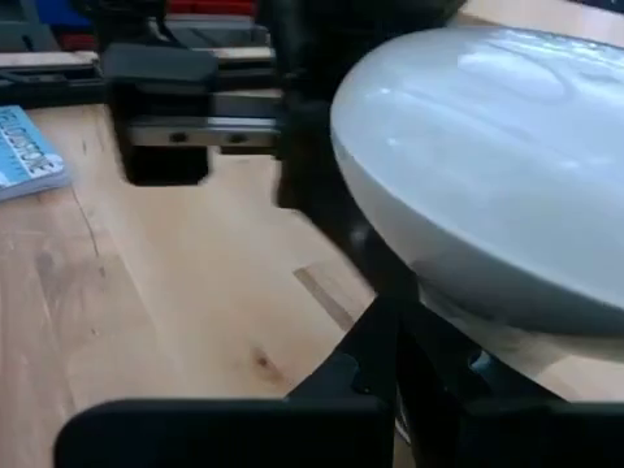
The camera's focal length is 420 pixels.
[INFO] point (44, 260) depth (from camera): 10.4 in
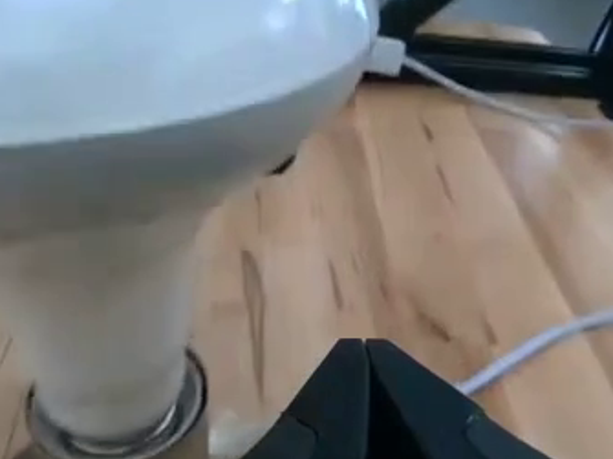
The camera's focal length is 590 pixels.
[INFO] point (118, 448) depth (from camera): 4.8 in
